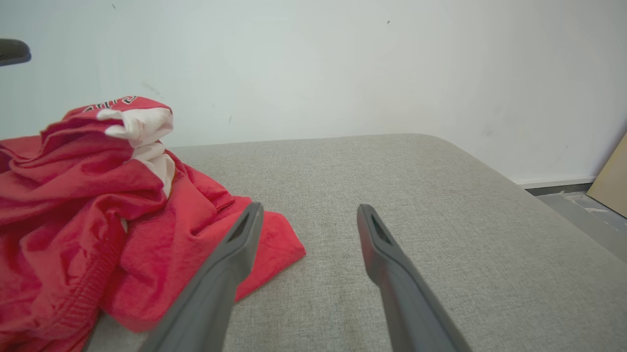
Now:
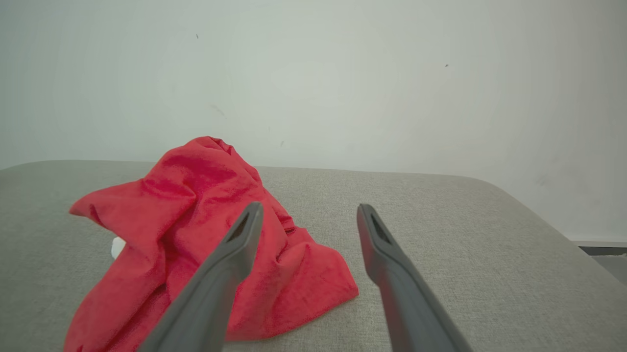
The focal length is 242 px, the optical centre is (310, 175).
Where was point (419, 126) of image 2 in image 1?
[368, 88]
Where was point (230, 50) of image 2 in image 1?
[155, 18]
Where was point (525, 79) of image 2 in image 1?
[464, 32]
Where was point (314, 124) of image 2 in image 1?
[262, 95]
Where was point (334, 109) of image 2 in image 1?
[281, 77]
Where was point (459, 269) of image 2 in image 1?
[405, 216]
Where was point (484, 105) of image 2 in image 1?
[428, 61]
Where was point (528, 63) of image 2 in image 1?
[466, 16]
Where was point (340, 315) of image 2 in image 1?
[288, 277]
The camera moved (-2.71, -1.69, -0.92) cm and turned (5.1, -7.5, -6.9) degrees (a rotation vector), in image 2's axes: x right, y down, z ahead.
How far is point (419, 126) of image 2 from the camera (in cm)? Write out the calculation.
Same point in image 1: (368, 88)
Lens distortion: small
With the camera's turn undone = (368, 88) rotated by (-5.1, 7.5, 6.9) degrees = (410, 118)
Disparity in x = 410 - 419 = -9 px, too small to triangulate
Estimated depth ≈ 58.7 cm
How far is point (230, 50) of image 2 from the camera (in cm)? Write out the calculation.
Same point in image 1: (155, 18)
Lens distortion: too large to triangulate
Estimated depth ≈ 52.9 cm
